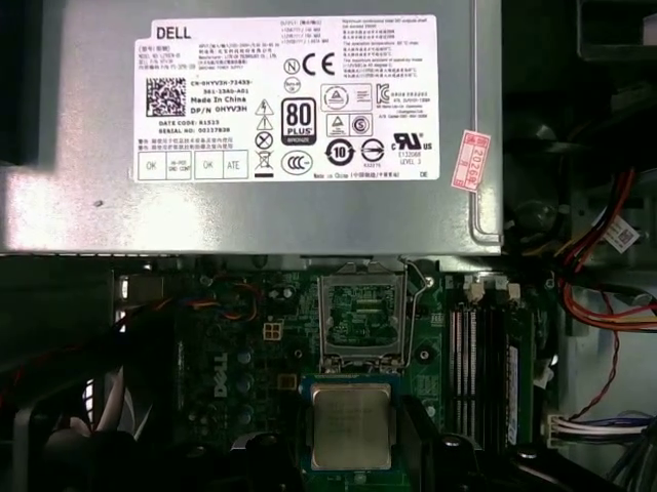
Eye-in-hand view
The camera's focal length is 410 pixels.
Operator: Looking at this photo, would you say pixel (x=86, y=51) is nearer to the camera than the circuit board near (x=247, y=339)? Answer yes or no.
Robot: Yes
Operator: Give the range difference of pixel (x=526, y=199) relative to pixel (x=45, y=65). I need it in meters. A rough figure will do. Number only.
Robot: 0.15
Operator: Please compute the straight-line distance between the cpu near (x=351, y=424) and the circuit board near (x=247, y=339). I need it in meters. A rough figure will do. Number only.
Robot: 0.11
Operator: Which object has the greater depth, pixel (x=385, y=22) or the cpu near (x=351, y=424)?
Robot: cpu near (x=351, y=424)
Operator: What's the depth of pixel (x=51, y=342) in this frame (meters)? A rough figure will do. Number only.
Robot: 0.16
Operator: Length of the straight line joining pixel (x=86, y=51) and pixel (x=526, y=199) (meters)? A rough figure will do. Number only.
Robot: 0.24
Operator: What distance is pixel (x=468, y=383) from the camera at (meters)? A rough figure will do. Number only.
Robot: 0.24
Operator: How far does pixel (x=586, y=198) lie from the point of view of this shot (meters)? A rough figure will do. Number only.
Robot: 0.25
